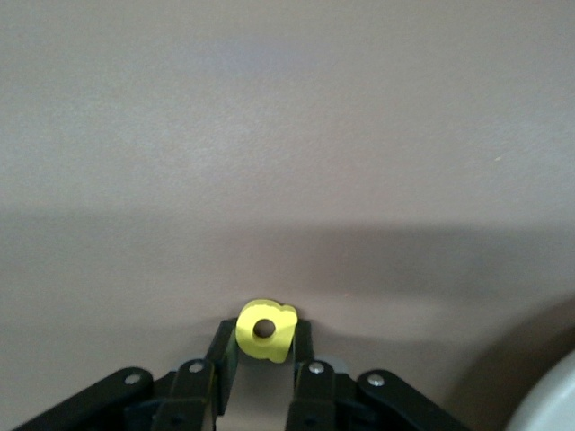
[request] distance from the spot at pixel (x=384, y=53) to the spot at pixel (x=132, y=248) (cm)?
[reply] That's roughly 14.4 centimetres.
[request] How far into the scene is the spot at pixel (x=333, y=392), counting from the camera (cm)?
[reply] 10.6 centimetres or so.
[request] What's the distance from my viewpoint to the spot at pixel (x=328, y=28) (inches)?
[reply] About 5.9 inches.
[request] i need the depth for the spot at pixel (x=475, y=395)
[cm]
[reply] Approximately 15.7 centimetres.
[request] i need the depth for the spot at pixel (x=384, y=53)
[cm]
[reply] 15.0 centimetres or so.
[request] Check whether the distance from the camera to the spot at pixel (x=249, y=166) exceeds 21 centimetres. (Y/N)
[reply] N
